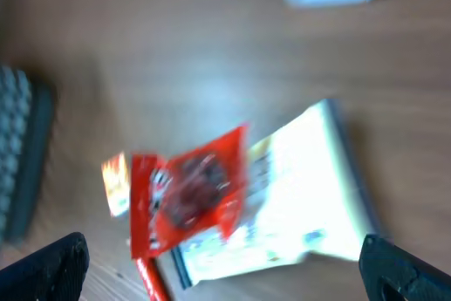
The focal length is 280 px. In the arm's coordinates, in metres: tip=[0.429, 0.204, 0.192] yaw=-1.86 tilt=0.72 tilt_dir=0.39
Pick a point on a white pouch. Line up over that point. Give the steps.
White pouch: at (305, 204)
Going straight down, the gripper lands at: (315, 207)
Error right in the picture ≈ -0.009 m
Error up in the picture ≈ 0.001 m
Picture right, in the arm's axes = (cos(yaw), sin(yaw)) = (cos(-1.86), sin(-1.86)) = (-0.285, -0.958)
Picture up, in the arm's axes = (-sin(yaw), cos(yaw)) = (0.958, -0.285)
Move = error right × picture right + error up × picture up = -0.009 × (-0.285, -0.958) + 0.001 × (0.958, -0.285) = (0.004, 0.008) m
New position = tip + move = (0.429, 0.204) + (0.004, 0.008) = (0.433, 0.212) m
Length of the move = √(0.004² + 0.008²) = 0.009 m
Lined up before the move (within 0.02 m)? 0.009 < 0.02, so yes
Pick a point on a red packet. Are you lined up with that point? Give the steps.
Red packet: at (187, 192)
Going straight down, the gripper lands at: (315, 207)
Error right in the picture ≈ -0.110 m
Error up in the picture ≈ 0.008 m
Picture right, in the arm's axes = (cos(yaw), sin(yaw)) = (cos(-1.86), sin(-1.86)) = (-0.285, -0.958)
Picture up, in the arm's axes = (-sin(yaw), cos(yaw)) = (0.958, -0.285)
Move = error right × picture right + error up × picture up = -0.110 × (-0.285, -0.958) + 0.008 × (0.958, -0.285) = (0.039, 0.103) m
New position = tip + move = (0.429, 0.204) + (0.039, 0.103) = (0.468, 0.307) m
Length of the move = √(0.039² + 0.103²) = 0.110 m
Lined up (within 0.02 m)? 0.110 ≥ 0.02, so no
